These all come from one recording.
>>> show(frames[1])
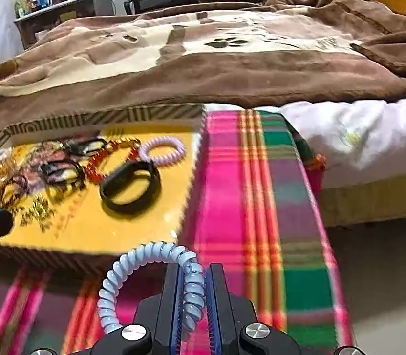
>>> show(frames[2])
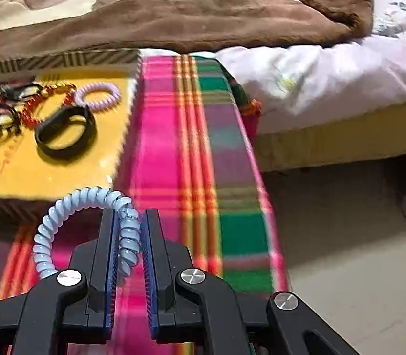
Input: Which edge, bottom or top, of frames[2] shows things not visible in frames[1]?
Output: bottom
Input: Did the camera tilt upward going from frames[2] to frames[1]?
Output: yes
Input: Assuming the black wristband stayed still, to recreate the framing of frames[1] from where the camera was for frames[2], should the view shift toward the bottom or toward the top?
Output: toward the top
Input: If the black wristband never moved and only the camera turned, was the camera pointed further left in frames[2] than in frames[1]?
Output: no
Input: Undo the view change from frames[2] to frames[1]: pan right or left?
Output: right
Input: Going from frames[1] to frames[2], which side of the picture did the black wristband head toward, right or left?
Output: left
